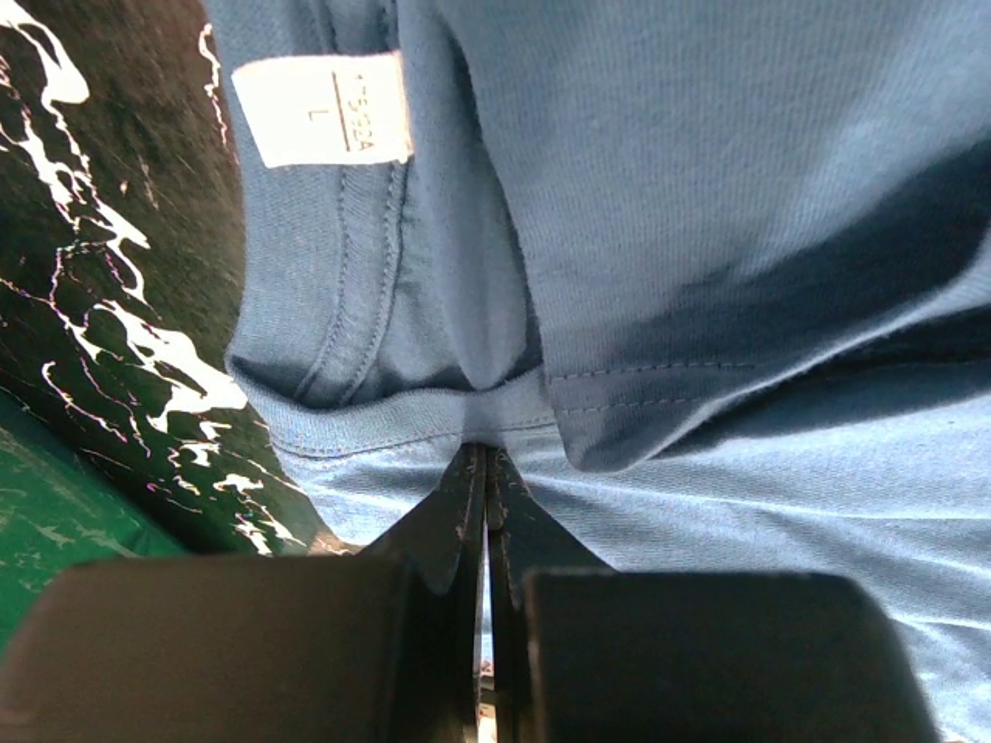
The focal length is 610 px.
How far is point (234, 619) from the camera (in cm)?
3.2
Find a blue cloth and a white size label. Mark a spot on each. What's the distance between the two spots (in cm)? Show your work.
Blue cloth: pixel (672, 262), depth ≈ 8.9 cm
White size label: pixel (325, 109), depth ≈ 7.9 cm
Difference across the image ≈ 5.2 cm
Depth difference = 8.9 - 7.9 = 1.0 cm
Distance = sqrt(difference across the image^2 + depth difference^2) = sqrt(5.2^2 + 1.0^2) = 5.3 cm
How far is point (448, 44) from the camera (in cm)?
7.0
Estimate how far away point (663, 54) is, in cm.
6.7
